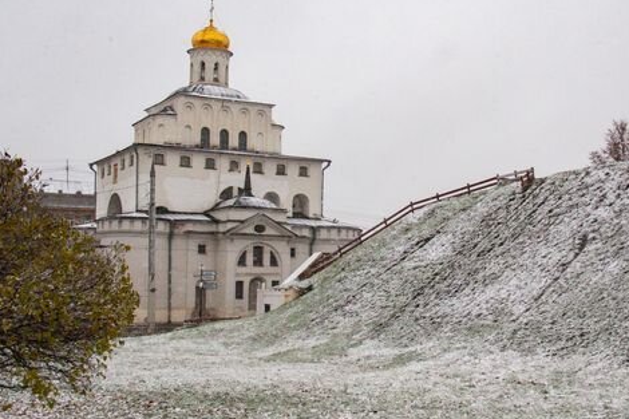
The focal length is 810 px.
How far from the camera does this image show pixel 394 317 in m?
27.1

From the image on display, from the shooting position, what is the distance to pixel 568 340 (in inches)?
808

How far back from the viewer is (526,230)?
29.7 m

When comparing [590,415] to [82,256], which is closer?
[82,256]

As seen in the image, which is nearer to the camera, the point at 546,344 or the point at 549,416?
the point at 549,416

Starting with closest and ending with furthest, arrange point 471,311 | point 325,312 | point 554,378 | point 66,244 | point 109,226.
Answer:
point 66,244, point 554,378, point 471,311, point 325,312, point 109,226

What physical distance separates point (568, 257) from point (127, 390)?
15317 millimetres

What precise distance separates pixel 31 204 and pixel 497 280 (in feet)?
61.3

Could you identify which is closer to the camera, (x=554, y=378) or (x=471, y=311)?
(x=554, y=378)

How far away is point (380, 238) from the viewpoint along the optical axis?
1457 inches

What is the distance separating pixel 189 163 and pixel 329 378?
4909 centimetres

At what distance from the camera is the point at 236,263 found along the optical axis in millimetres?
61413

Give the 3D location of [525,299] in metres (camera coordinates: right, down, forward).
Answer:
(6.41, 2.73, 24.35)

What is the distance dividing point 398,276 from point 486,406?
1620 cm

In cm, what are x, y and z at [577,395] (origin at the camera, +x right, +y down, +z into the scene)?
(516, 366, 1568)

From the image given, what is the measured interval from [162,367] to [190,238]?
40.4 metres

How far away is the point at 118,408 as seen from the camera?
14.8 m

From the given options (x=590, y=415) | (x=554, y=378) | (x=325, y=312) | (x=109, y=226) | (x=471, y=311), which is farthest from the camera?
(x=109, y=226)

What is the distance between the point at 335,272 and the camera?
3525 cm

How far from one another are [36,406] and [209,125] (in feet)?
182

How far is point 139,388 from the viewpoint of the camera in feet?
55.6

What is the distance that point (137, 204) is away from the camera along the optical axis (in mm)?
64390

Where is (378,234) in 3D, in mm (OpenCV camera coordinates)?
(2999, 1200, 38085)
